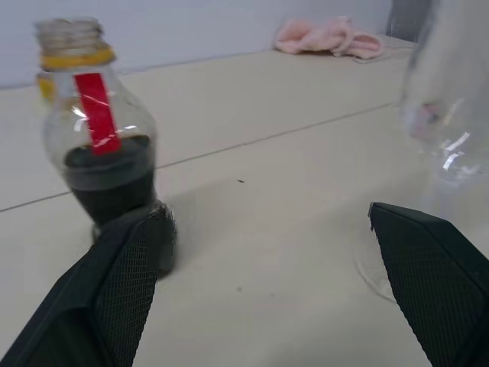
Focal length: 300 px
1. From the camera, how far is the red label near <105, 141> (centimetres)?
15.3 centimetres
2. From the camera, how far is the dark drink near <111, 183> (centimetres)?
16.1 centimetres
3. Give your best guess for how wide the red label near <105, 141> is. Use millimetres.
12 millimetres
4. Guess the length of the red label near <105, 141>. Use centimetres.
3.9 centimetres
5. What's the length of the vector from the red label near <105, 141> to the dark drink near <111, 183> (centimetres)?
2.3 centimetres
